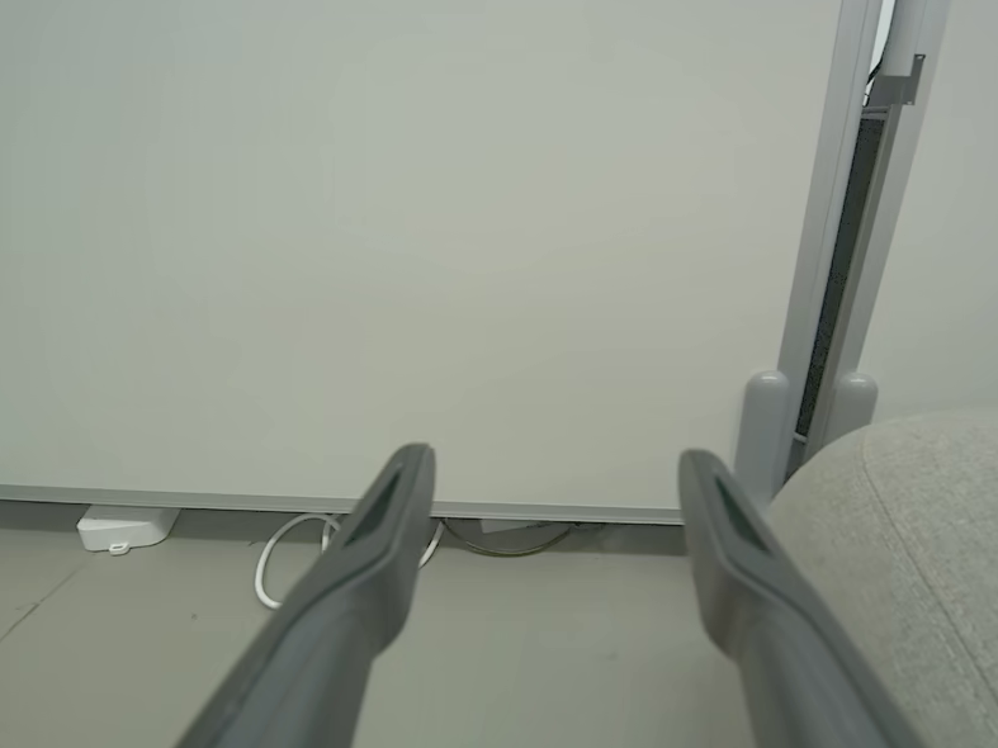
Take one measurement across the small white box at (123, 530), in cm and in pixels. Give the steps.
True span ≈ 9.9 cm
Edge pixels: (77, 528), (168, 532)
Span in the image = √((168 - 77)² + (532 - 528)²) = 91 px
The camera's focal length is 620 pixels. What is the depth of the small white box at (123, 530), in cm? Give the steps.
Distance from the camera = focal length × true span / span in the image = 620 × 9.9 / 91 = 67.5 cm
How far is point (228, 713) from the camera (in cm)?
6.2
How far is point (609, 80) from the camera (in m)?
0.466
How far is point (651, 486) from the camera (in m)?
0.648
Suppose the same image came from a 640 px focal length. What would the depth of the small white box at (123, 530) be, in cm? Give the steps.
Distance from the camera = focal length × true span / span in the image = 640 × 9.9 / 91 = 69.6 cm
